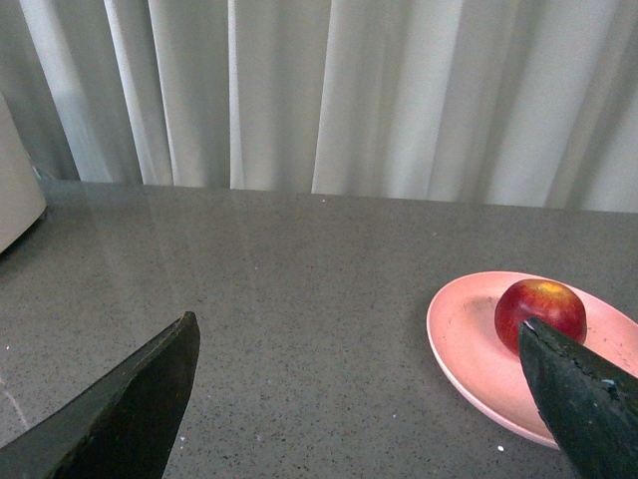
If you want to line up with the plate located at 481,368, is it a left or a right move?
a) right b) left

a)

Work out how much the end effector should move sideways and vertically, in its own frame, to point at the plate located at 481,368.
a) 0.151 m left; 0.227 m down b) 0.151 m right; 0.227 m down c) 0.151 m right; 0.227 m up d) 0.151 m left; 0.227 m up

b)

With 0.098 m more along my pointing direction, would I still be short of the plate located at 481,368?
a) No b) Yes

b)

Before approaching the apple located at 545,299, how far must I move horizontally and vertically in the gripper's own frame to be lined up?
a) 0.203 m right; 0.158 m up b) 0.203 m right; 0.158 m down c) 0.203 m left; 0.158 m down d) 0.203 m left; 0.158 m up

b)

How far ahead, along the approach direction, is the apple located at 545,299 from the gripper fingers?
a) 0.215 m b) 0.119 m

a)

